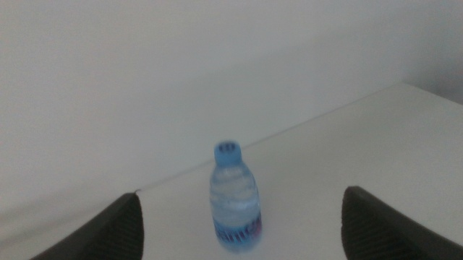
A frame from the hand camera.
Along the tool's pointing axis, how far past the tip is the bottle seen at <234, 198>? Around 224 millimeters to go.
